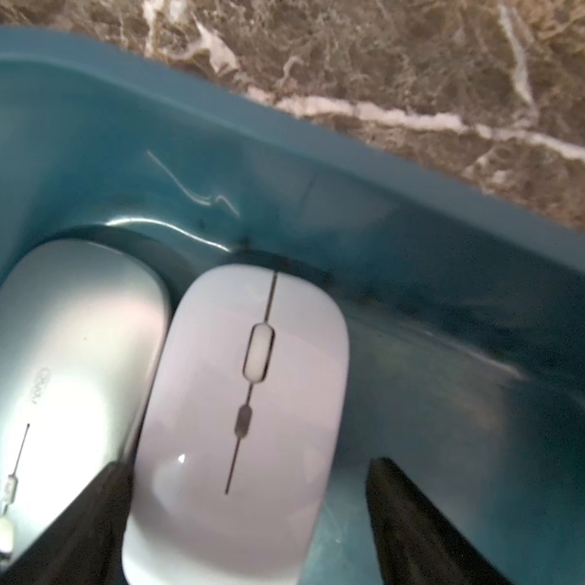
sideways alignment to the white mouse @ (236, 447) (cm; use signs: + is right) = -0.3
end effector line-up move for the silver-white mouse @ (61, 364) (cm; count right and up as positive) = (-5.6, +2.6)
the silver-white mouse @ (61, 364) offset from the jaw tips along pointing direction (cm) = 1.6
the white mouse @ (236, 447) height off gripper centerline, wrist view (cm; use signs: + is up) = +1.1
